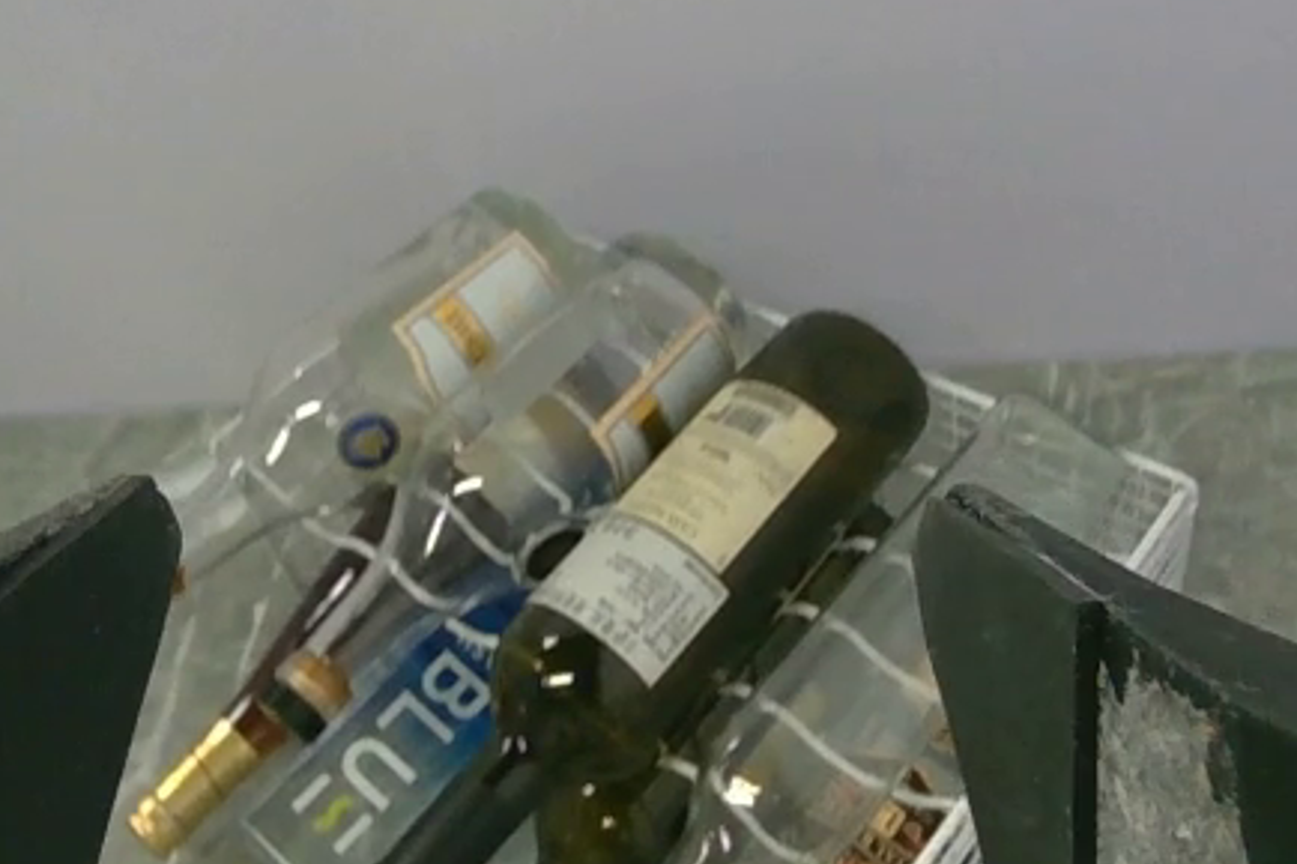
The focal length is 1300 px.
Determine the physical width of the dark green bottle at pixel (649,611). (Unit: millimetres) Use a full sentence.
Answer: The width of the dark green bottle at pixel (649,611) is 69 mm.
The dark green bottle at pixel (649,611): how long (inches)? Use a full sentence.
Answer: The physical length of the dark green bottle at pixel (649,611) comes to roughly 8.4 in.
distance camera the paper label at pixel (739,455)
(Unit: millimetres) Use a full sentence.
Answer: The camera sees the paper label at pixel (739,455) at a depth of 488 mm.
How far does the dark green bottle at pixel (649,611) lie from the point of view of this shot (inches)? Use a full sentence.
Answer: From where the picture was taken, the dark green bottle at pixel (649,611) is about 17.8 in away.
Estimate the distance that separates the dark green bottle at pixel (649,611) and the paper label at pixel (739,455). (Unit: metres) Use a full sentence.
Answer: The distance of the dark green bottle at pixel (649,611) from the paper label at pixel (739,455) is about 0.072 m.
